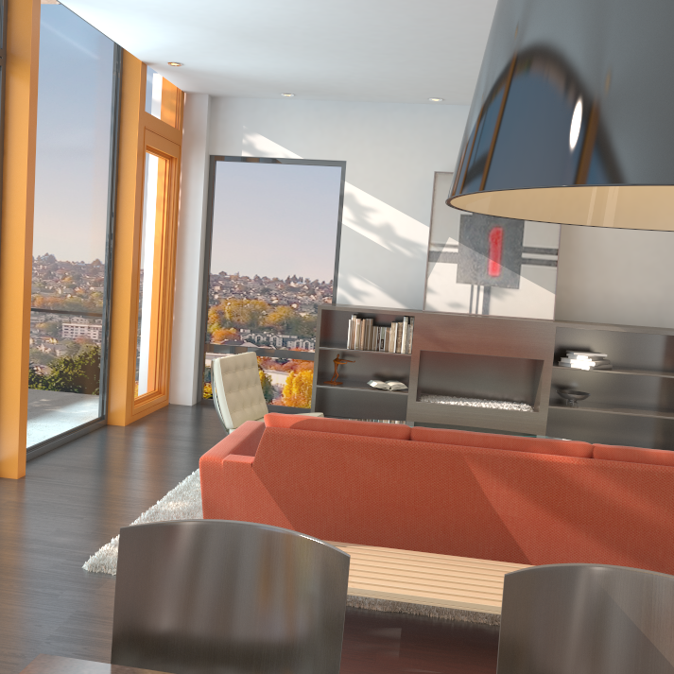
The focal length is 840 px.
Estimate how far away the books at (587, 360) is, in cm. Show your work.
Edges: (559, 361), (610, 361)
Actual span ~ 46.2 cm
Span in pixels = 610 - 559 = 51 px
Distance from the camera = focal length * actual span / span in pixels = 840 * 46.2 / 51 = 760.9 cm
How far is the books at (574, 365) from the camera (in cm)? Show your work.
Edges: (558, 363), (612, 367)
Actual span ~ 49.4 cm
Span in pixels = sqrt((612 - 558)**2 + (367 - 363)**2) = 54 px
Distance from the camera = focal length * actual span / span in pixels = 840 * 49.4 / 54 = 768.4 cm
